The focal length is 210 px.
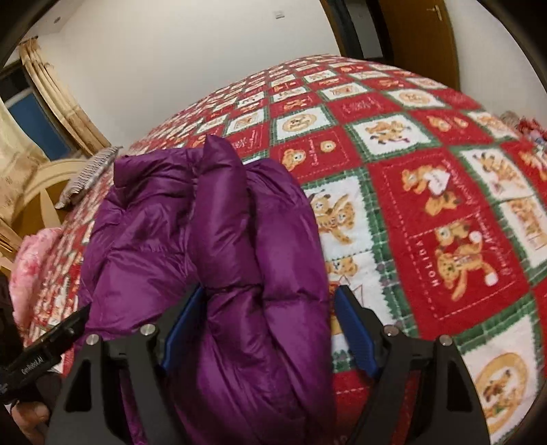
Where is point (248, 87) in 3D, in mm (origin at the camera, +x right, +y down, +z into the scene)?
(-67, -523, 618)

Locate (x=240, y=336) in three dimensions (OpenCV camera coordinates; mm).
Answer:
(-13, 48, 90)

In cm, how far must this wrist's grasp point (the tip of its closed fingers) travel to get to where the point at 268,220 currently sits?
4.5

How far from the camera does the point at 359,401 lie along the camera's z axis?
0.234ft

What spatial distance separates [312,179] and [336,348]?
5.52 inches

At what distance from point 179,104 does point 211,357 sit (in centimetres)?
220.1

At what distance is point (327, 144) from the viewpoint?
0.678 feet

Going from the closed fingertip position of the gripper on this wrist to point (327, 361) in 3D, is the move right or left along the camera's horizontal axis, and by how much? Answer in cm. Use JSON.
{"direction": "right", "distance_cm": 2.7}

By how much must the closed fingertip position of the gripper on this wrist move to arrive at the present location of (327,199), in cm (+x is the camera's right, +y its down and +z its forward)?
(4.6, -6.4, 3.1)

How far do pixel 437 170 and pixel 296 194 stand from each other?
12.5cm

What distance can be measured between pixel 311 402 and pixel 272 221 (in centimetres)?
10.3

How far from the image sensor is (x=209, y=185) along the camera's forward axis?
0.395ft

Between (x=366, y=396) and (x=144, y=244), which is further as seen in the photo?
(x=144, y=244)

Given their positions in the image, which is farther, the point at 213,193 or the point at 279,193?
the point at 279,193

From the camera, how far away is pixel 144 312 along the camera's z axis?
0.10m

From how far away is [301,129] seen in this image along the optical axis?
25.1 cm

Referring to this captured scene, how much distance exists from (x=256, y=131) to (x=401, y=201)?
24.6 cm

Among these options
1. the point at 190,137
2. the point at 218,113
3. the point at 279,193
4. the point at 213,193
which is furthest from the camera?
the point at 218,113

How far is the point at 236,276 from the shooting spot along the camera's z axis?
0.10m

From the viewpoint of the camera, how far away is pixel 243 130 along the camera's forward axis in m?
0.32

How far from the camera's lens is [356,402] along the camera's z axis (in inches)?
2.81

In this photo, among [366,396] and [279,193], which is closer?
[366,396]

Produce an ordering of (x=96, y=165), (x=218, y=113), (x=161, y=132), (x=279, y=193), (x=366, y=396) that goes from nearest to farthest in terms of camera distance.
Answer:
(x=366, y=396) < (x=279, y=193) < (x=218, y=113) < (x=161, y=132) < (x=96, y=165)

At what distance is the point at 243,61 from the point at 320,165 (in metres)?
1.97

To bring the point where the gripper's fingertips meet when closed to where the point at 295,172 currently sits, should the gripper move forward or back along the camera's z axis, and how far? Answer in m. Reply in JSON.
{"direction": "forward", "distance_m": 0.069}

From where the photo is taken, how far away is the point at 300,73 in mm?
494

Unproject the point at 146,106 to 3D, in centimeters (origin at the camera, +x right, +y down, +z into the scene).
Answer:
(-121.1, -127.6, 155.3)
